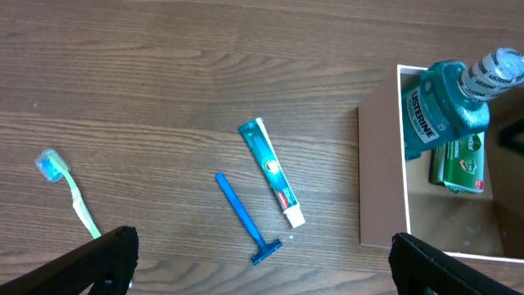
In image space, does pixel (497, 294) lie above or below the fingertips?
Pixel (497, 294) appears below the fingertips in the image.
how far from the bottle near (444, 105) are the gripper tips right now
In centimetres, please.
Estimated at 22.8 cm.
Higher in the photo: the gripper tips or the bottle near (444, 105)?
The bottle near (444, 105) is higher in the photo.
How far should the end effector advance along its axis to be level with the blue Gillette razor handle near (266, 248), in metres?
Approximately 0.148 m.
